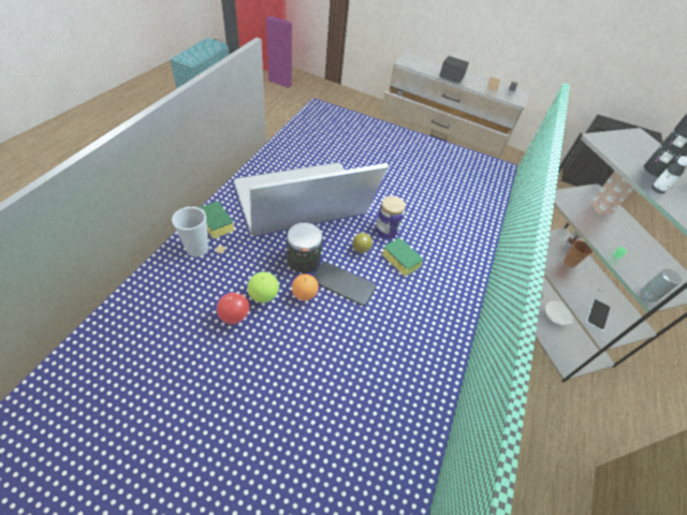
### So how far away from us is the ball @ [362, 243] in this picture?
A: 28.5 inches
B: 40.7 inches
B: 40.7 inches

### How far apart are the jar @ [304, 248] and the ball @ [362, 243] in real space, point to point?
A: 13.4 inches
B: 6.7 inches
B: 6.7 inches

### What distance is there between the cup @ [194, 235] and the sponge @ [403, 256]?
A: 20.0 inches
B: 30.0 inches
A: 20.0 inches

